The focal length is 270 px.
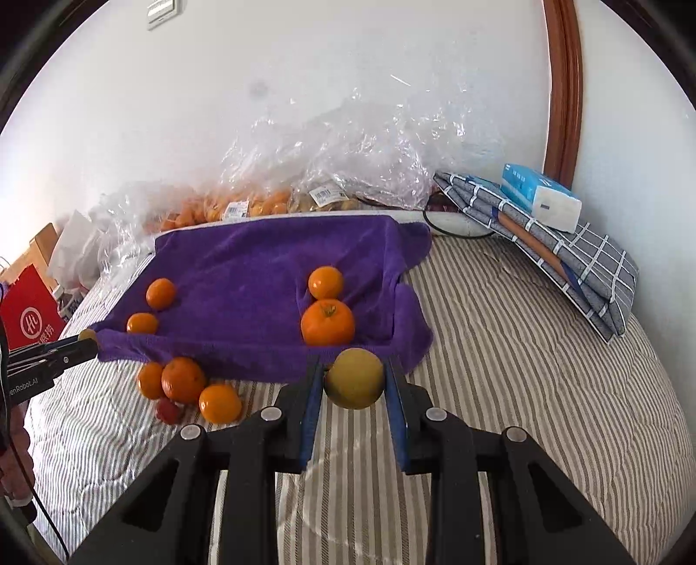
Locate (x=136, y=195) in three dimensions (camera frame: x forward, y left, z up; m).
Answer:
(0.316, 0.362, 0.167)

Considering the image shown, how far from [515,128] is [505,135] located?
0.031 metres

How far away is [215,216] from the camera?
0.423 meters

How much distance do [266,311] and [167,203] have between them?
0.343 m

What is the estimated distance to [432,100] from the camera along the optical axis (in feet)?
1.220

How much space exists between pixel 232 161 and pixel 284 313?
35.1cm

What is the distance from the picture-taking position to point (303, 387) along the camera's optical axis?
94 mm

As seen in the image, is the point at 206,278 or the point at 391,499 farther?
the point at 206,278

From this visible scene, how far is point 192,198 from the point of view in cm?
45.1

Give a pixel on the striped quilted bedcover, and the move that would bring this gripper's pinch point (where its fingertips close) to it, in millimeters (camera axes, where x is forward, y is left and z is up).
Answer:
(500, 347), offset (84, -131, -11)

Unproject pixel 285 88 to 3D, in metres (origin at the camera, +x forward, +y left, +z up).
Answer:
(0.359, 0.121, 0.367)

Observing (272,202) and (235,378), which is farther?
(272,202)

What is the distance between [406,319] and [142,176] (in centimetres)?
64.6

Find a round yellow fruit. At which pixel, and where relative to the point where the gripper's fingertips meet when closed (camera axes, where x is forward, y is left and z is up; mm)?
(354,378), offset (-20, 0, 1)

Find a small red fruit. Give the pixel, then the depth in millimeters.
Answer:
(168, 410), 165 millimeters

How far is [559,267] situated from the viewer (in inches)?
9.10

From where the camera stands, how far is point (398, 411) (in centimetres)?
8.5

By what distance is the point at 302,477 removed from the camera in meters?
0.147

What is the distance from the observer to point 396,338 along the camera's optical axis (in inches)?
7.64
